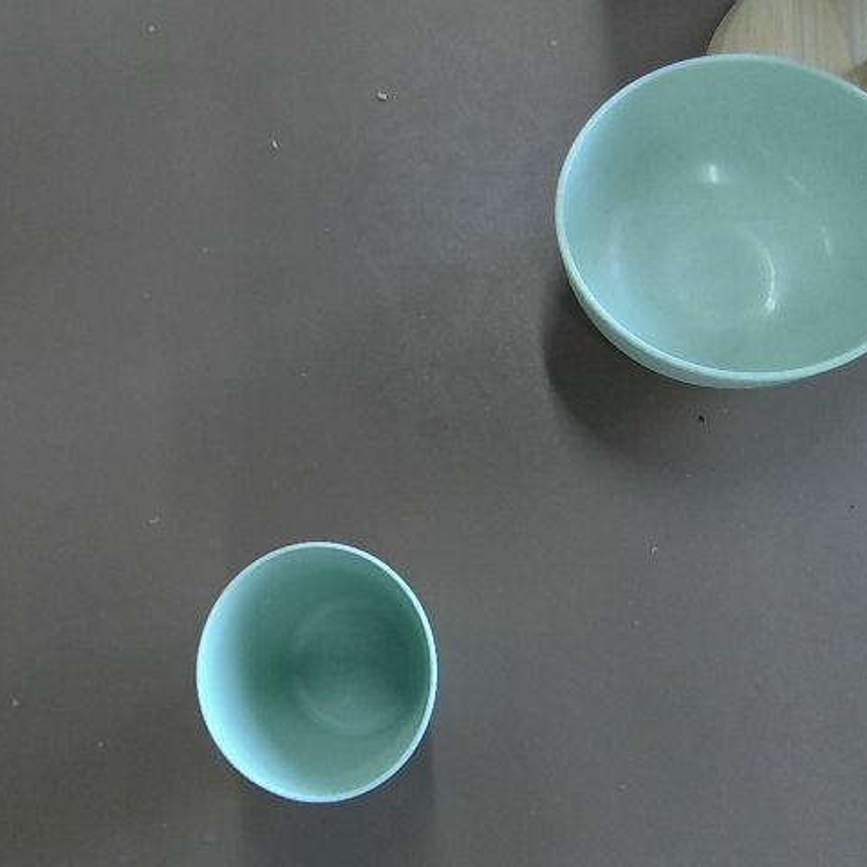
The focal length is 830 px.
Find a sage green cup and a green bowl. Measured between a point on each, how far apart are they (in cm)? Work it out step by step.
Sage green cup: pixel (316, 671), depth: about 33.8 cm
Green bowl: pixel (750, 219), depth: about 35.0 cm
Offset across the image: about 25.9 cm
Depth offset = 35.0 - 33.8 = 1.2 cm
Total distance = sqrt(offset across the image^2 + depth offset^2) = sqrt(25.9^2 + 1.2^2) = 25.9 cm
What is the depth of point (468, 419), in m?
0.357
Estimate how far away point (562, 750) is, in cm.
31.8
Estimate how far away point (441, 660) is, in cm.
33.4
